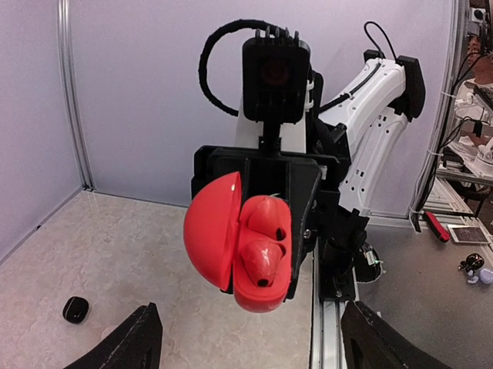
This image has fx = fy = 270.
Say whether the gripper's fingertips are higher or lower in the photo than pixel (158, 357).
Higher.
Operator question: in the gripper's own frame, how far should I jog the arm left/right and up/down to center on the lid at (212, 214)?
13 millimeters left, then 39 millimeters up.
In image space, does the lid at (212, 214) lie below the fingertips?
No.
